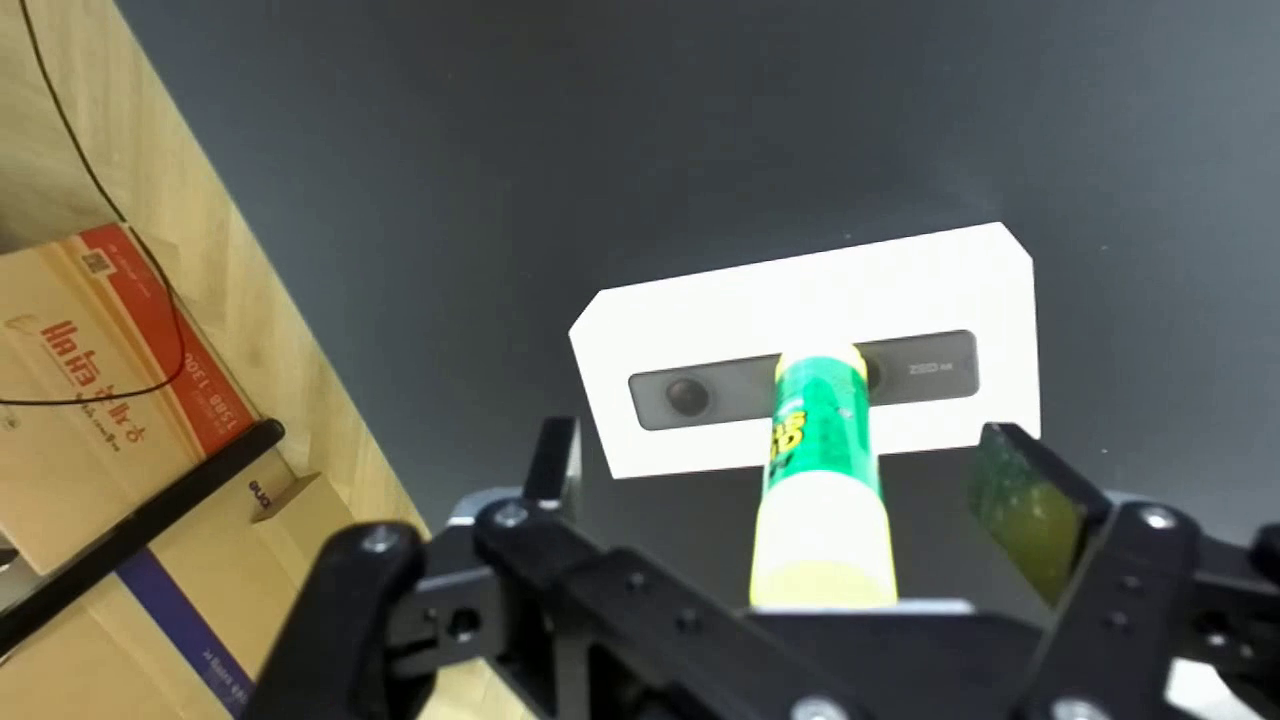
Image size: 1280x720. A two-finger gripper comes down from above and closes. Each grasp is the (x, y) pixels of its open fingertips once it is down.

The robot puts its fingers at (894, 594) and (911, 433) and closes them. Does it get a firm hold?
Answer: Yes

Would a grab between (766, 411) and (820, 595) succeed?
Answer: Yes

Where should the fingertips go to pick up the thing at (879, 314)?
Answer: [[699, 524], [955, 505]]

